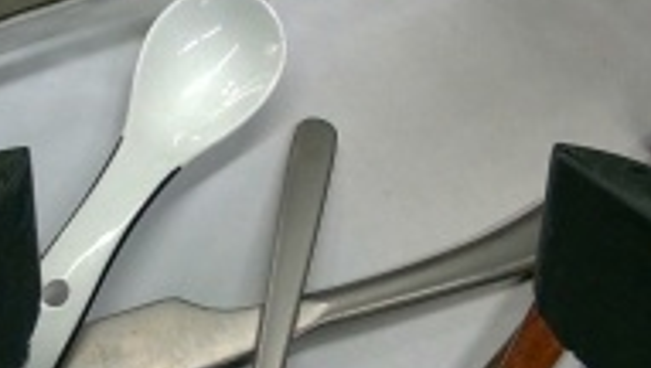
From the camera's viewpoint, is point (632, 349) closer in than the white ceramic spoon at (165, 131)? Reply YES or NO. YES
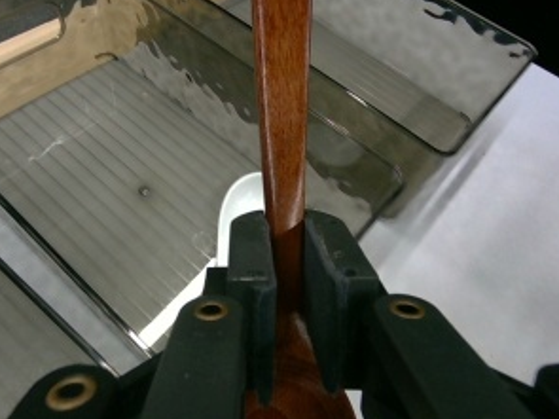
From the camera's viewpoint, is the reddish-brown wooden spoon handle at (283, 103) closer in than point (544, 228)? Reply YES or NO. YES
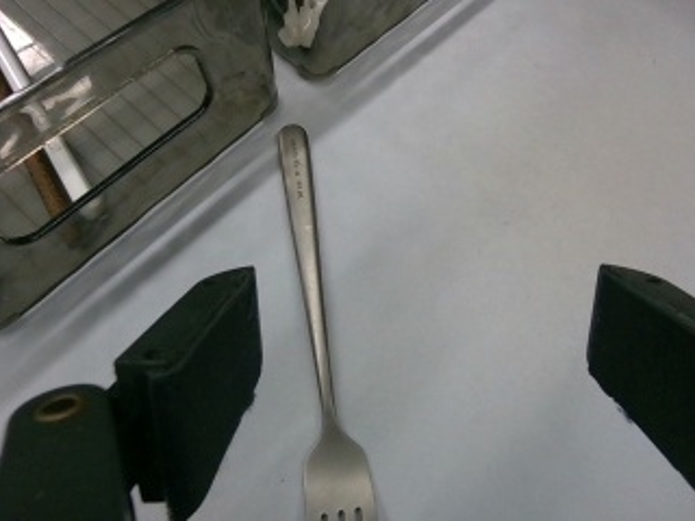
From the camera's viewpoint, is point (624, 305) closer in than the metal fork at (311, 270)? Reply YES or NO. YES
